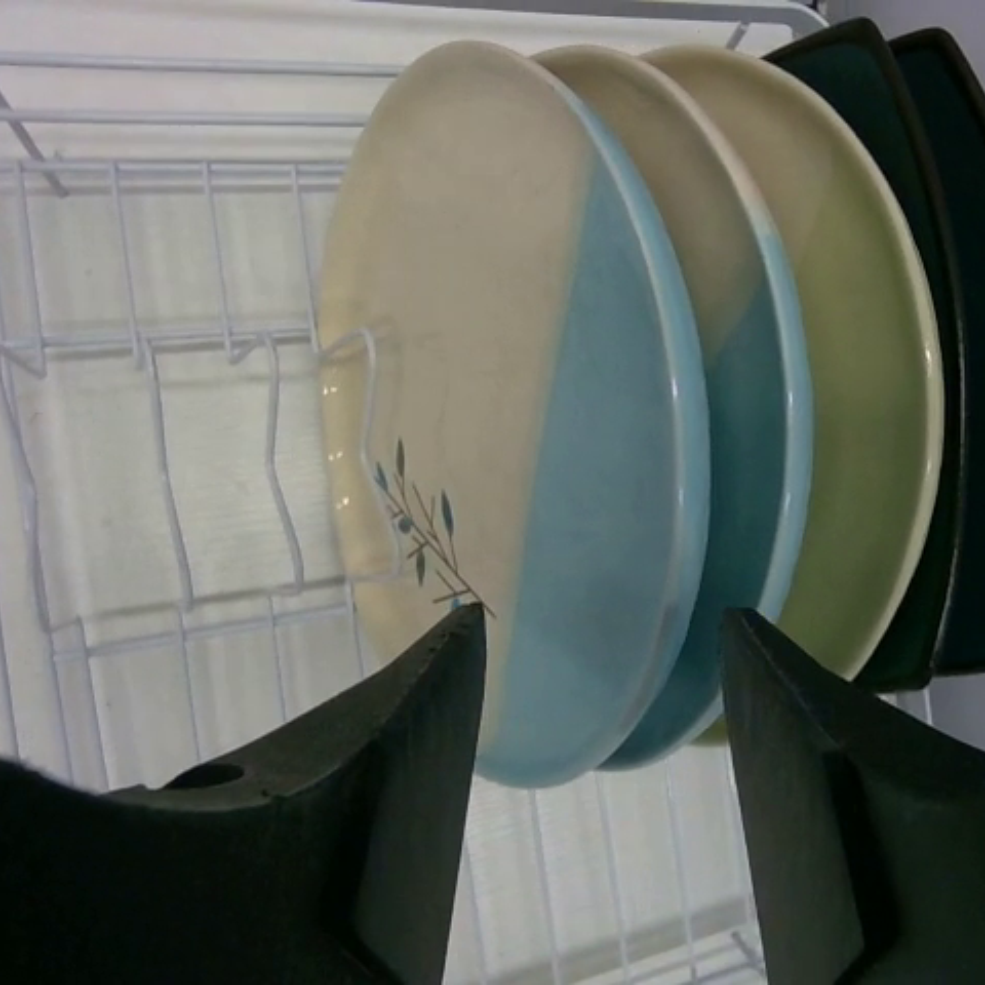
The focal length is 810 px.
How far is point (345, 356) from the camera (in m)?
0.298
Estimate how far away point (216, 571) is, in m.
0.314
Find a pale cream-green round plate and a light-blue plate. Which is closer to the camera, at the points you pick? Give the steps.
Pale cream-green round plate: at (869, 308), depth ≈ 18.7 cm
Light-blue plate: at (507, 323), depth ≈ 21.0 cm
Compare the depths: 18.7 < 21.0
Closer to the camera: pale cream-green round plate
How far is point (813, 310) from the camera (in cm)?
19.8
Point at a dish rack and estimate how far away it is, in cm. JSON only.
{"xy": [152, 604], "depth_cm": 30.6}
